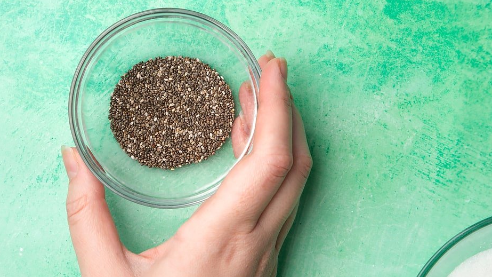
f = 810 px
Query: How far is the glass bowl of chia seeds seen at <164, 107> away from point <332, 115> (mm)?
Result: Approximately 72 mm.
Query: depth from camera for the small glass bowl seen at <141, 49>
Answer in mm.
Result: Roughly 347 mm.
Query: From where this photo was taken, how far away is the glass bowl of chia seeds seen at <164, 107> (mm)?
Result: That's 336 mm.
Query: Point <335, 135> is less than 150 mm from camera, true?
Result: no
